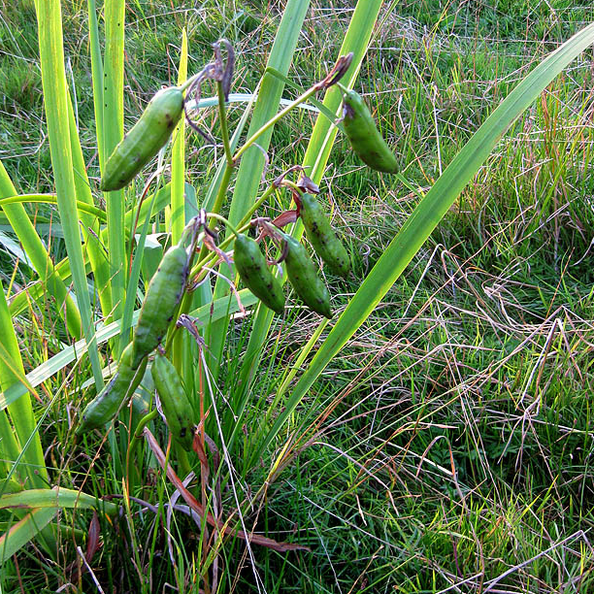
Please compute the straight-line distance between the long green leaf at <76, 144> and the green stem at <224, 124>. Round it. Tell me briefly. About 21 cm, straight-line.
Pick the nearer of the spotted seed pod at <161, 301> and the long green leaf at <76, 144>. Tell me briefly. The spotted seed pod is closer to the camera.
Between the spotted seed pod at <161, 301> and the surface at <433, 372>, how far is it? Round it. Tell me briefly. Around 38 cm, point to point.
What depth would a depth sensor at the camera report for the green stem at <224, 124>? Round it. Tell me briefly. Looks like 46 cm.
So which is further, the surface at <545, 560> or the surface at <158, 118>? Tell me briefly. the surface at <545, 560>
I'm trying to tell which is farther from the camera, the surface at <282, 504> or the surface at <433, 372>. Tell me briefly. The surface at <433, 372> is further.
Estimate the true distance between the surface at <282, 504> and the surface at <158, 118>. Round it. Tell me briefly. ~33 cm
